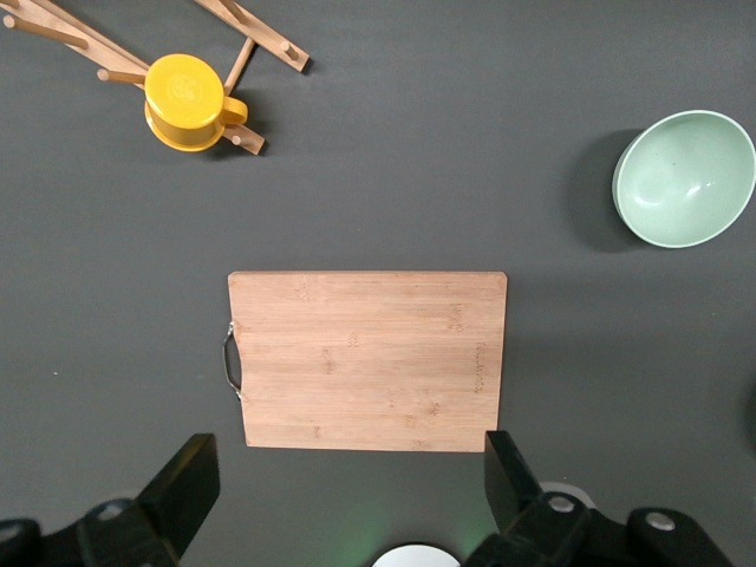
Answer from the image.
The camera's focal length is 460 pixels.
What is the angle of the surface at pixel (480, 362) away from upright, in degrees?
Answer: 89
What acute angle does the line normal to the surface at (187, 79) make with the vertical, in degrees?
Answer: 28
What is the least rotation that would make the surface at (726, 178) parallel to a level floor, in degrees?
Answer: 60
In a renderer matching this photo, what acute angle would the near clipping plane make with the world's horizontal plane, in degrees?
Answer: 15
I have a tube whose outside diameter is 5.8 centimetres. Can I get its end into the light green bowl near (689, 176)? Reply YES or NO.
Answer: YES.
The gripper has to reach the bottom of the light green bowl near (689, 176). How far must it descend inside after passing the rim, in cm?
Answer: 4.3
